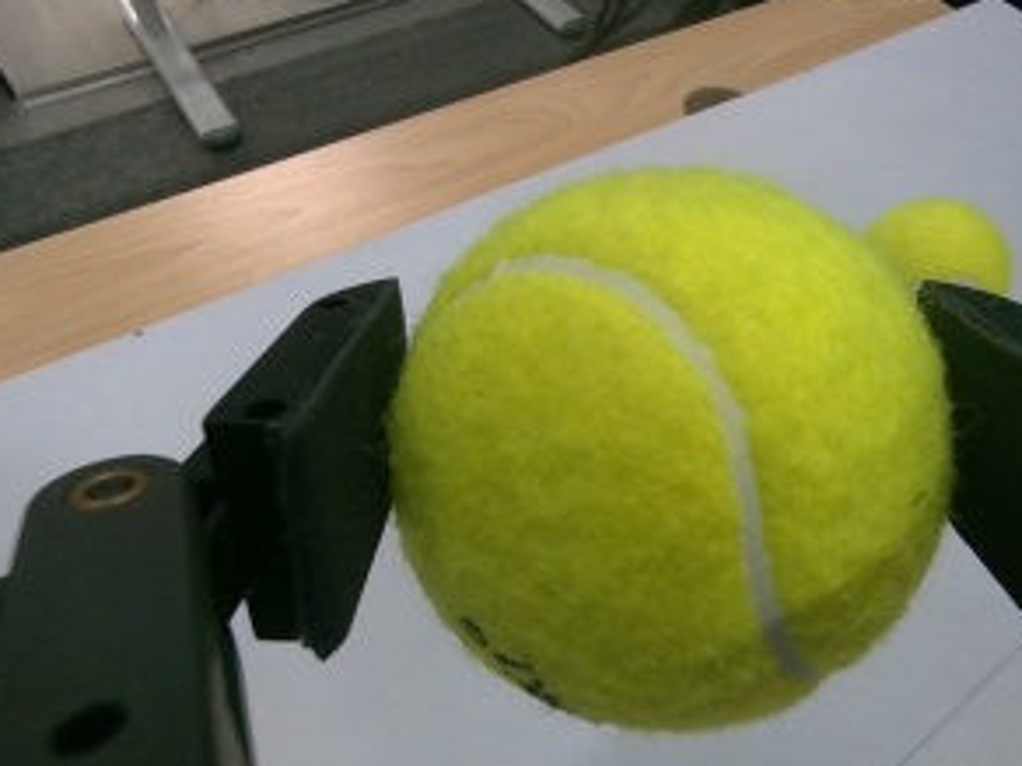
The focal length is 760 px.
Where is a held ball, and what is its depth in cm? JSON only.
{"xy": [673, 449], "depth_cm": 7.6}
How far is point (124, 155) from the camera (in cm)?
139.0
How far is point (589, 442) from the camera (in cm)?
7.8
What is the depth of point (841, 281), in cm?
8.3
